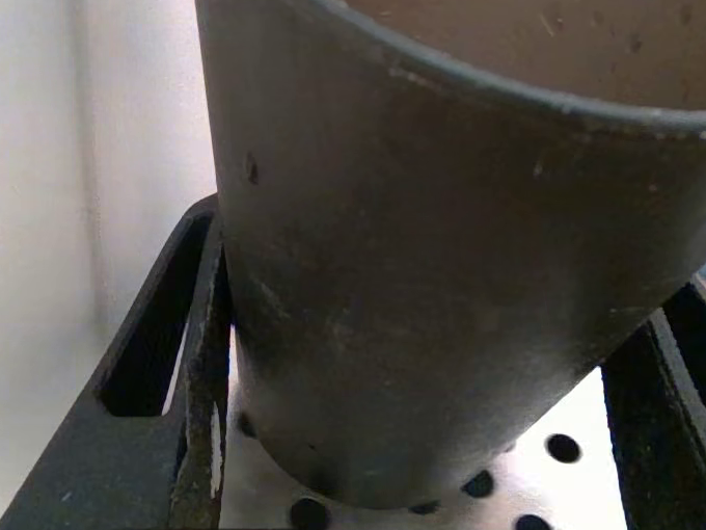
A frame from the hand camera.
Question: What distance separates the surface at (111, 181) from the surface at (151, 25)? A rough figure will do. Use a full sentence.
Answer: The real-world distance between the surface at (111, 181) and the surface at (151, 25) is approximately 1 inch.

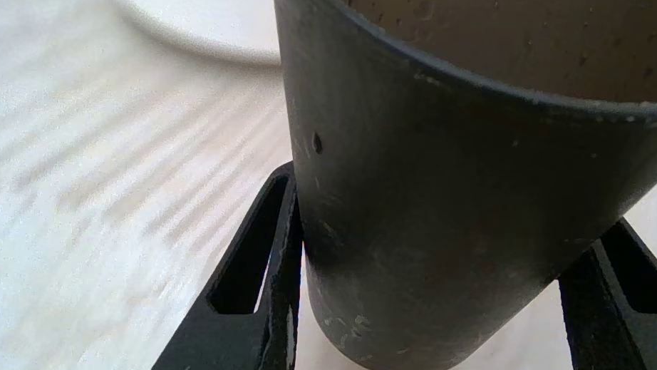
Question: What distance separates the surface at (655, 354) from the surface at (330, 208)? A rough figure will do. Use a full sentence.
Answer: The real-world distance between the surface at (655, 354) and the surface at (330, 208) is approximately 3 inches.

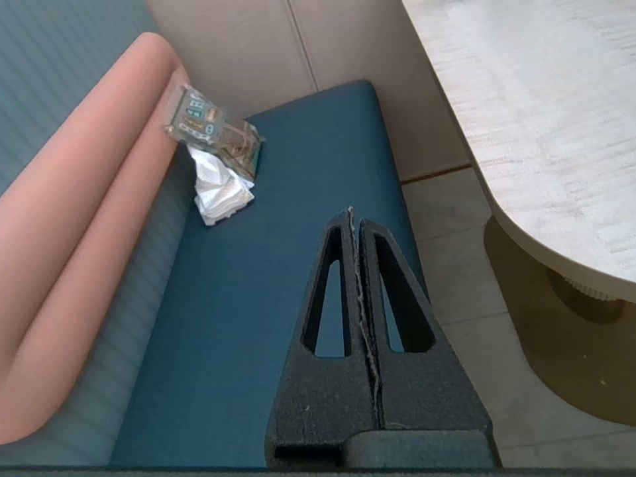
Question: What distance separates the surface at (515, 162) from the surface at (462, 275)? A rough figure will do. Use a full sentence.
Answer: The real-world distance between the surface at (515, 162) and the surface at (462, 275) is approximately 38 inches.

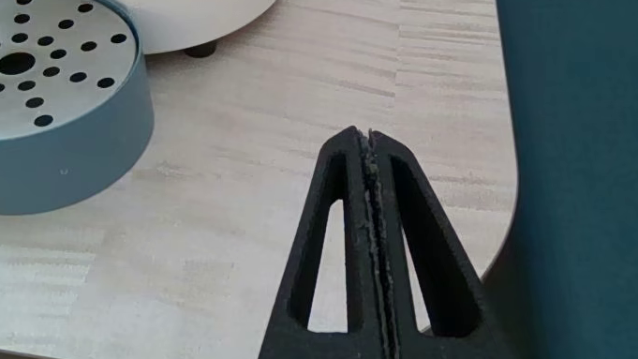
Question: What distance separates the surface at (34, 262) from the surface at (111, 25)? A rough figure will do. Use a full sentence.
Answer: The real-world distance between the surface at (34, 262) and the surface at (111, 25) is approximately 5 inches.

